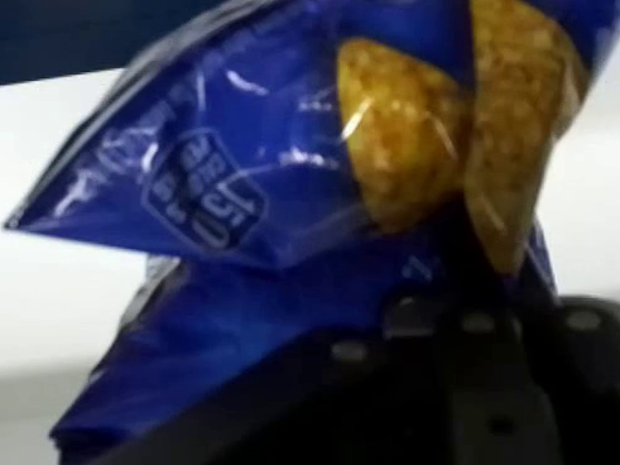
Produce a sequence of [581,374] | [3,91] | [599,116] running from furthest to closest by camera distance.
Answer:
1. [599,116]
2. [3,91]
3. [581,374]

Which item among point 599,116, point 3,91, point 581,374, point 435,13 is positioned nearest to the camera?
point 581,374

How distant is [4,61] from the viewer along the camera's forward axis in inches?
12.35

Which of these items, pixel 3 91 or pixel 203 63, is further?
pixel 3 91

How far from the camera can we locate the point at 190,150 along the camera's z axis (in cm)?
14.4

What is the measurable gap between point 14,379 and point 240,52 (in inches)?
17.16

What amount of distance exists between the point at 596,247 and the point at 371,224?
0.324m

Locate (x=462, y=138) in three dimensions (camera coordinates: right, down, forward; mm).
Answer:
(23, -14, 139)

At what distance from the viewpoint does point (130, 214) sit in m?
0.146

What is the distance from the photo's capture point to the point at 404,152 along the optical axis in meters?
0.139

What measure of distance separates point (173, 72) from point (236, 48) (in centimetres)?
1.1

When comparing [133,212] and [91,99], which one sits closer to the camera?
[133,212]

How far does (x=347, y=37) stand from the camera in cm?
14.1

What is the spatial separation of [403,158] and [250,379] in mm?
44

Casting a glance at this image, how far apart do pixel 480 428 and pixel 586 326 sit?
0.120ft

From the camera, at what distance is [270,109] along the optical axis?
14.2 centimetres

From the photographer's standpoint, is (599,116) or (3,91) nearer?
(3,91)

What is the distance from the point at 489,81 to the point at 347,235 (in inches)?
1.28

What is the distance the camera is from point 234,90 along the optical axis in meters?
0.142

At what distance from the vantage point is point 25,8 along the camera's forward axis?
0.325 m

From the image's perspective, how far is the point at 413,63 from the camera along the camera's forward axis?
14.0 cm

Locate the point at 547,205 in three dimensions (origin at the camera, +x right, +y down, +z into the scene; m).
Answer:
(0.105, -0.012, 0.406)

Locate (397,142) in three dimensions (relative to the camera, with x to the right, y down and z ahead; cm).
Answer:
(1.3, -1.4, 13.8)
